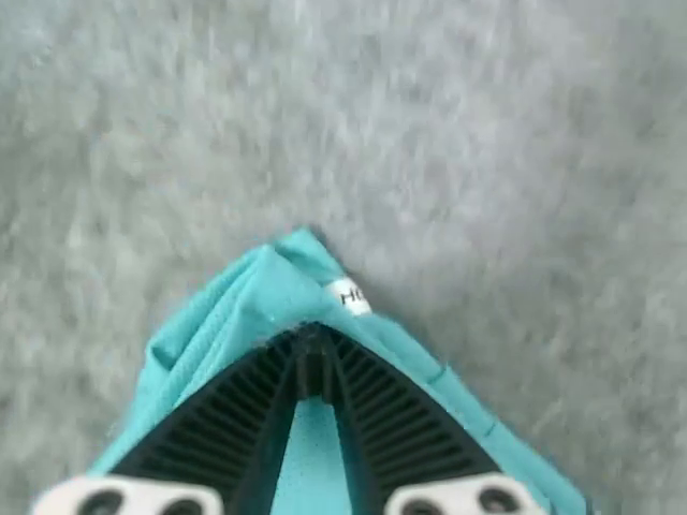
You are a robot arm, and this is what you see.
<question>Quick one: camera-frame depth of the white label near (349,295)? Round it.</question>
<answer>12 centimetres</answer>
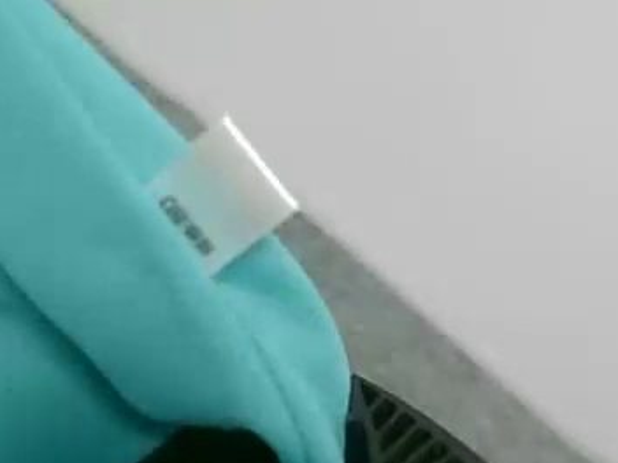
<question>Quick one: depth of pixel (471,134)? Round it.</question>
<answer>43 centimetres</answer>
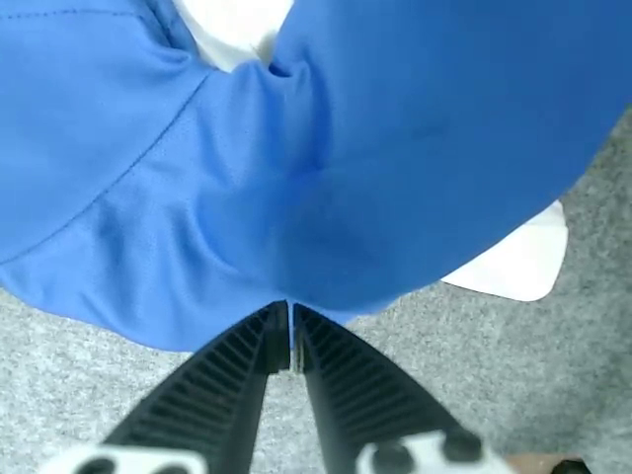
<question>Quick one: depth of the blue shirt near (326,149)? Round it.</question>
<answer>11 centimetres</answer>
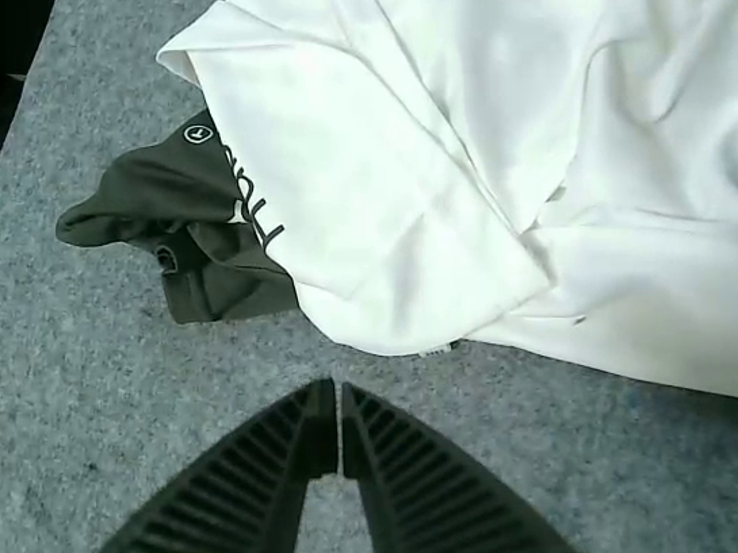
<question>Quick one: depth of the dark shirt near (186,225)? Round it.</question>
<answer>26 centimetres</answer>
